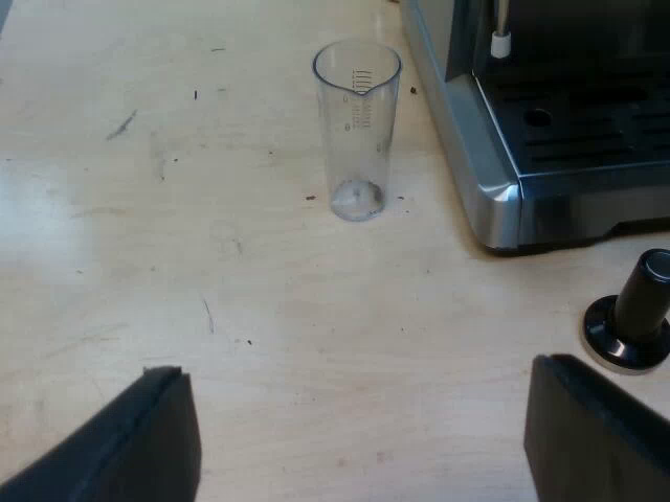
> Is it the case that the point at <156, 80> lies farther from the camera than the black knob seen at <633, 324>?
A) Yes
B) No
A) Yes
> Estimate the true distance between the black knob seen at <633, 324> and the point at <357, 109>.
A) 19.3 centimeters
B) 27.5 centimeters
A) 19.3 centimeters
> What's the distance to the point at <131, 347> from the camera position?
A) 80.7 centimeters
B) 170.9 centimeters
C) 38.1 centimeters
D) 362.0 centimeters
C) 38.1 centimeters
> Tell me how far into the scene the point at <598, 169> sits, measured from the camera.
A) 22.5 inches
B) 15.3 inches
B) 15.3 inches
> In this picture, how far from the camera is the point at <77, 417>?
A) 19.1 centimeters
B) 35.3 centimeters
B) 35.3 centimeters
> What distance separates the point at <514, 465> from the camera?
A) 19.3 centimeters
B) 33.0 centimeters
B) 33.0 centimeters
